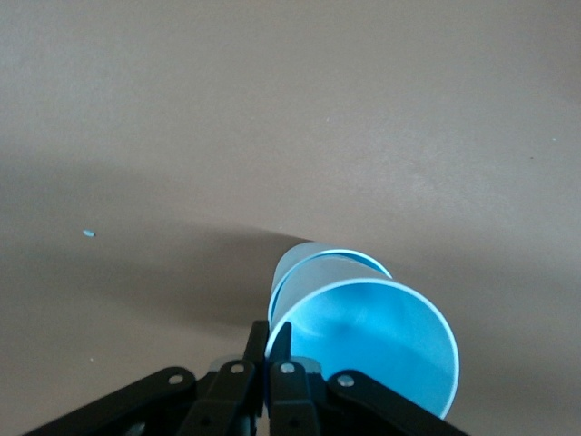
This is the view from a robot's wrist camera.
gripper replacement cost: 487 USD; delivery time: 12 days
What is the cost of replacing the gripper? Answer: Replacing the gripper costs 487 USD.
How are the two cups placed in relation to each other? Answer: One cup is partly inside the other.
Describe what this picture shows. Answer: A black gripper is at two light blue cups, one nested in the other, on a plain greyish-beige surface with a few tiny specks on it.
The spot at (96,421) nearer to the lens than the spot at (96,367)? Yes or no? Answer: Yes.
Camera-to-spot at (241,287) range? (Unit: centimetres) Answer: 26.6 cm.
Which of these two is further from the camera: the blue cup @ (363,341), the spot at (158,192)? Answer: The spot at (158,192).
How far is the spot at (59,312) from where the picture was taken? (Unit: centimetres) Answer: 25.0 cm.
